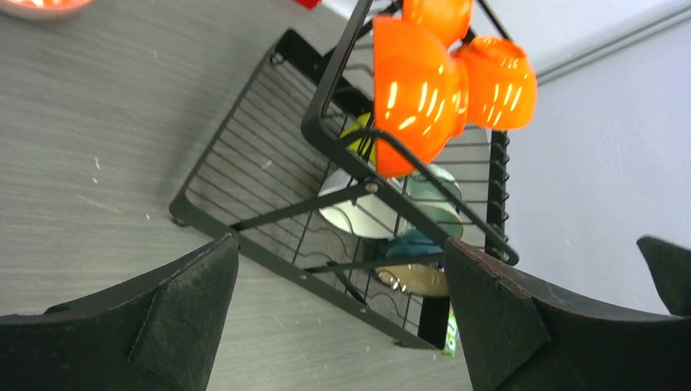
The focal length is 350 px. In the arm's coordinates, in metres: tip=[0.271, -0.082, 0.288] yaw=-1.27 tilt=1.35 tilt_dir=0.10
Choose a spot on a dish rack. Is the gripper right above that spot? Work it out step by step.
Dish rack: pixel (277, 148)
Where the gripper would land: (155, 298)
Gap right in the picture: about 0.111 m
Gap up in the picture: about 0.204 m
Picture right, in the arm's axes = (cos(yaw), sin(yaw)) = (cos(-1.27), sin(-1.27)) = (0.296, -0.955)
Picture up, in the arm's axes = (-sin(yaw), cos(yaw)) = (0.955, 0.296)
Move = gap right * picture right + gap up * picture up = 0.111 * (0.296, -0.955) + 0.204 * (0.955, 0.296) = (0.228, -0.046) m
Target = tip + move = (0.271, -0.082) + (0.228, -0.046) = (0.499, -0.128) m
Length of the move = sqrt(0.228^2 + (-0.046)^2) = 0.233 m
Lined up (within 0.02 m)? 0.233 >= 0.02, so no
